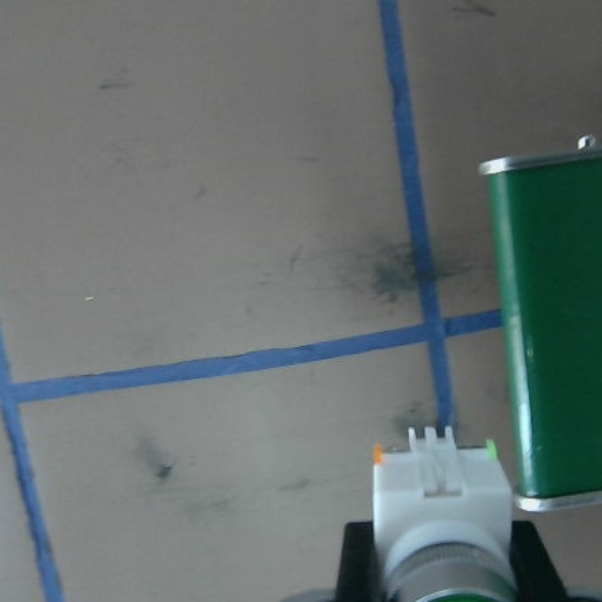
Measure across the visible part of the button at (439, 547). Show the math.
Actual size ≈ 2.9 cm
Edges: (376, 554), (509, 540)
Size in the image = √((509 − 376)² + (554 − 540)²) = 134 px
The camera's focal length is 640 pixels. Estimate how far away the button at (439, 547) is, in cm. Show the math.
Depth = focal length × actual size / size in the image = 640 × 2.9 / 134 = 13.9 cm
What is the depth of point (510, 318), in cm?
28.8
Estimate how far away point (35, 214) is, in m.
0.341
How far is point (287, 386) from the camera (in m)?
0.357
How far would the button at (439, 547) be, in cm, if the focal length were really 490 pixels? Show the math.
Depth = focal length × actual size / size in the image = 490 × 2.9 / 134 = 10.6 cm
